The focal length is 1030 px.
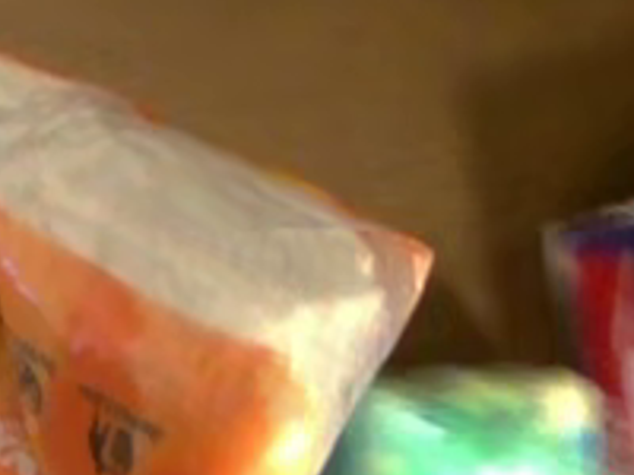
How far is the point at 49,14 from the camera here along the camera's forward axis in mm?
207

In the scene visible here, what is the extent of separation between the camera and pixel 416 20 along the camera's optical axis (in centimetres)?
24.7

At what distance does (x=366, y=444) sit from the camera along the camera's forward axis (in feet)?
0.709

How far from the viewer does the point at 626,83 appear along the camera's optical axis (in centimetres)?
27.4

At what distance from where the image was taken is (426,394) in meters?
0.221

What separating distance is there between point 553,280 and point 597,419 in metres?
0.034

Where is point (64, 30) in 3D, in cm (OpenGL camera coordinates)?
(-5.3, 4.3, -20.8)

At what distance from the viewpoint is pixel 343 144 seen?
0.238 meters

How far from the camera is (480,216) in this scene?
255 millimetres

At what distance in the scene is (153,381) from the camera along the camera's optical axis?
6.6cm

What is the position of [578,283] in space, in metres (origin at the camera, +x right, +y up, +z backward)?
(0.059, -0.010, -0.253)

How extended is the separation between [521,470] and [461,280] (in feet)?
0.161

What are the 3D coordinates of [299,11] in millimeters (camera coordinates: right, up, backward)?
(-5, 51, -233)

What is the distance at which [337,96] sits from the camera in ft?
0.780
